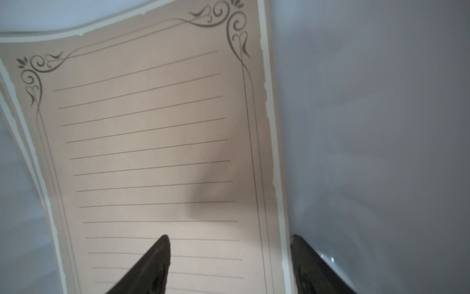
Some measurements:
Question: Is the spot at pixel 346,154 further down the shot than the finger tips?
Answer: No.

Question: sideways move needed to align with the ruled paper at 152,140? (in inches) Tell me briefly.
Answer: 2.0 inches to the left, roughly.

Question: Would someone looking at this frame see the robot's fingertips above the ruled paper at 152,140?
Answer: No.

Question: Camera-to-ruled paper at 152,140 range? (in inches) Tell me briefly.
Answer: 4.3 inches or so.

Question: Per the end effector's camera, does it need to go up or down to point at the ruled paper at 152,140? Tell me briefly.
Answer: Up, toward the ruled paper at 152,140.

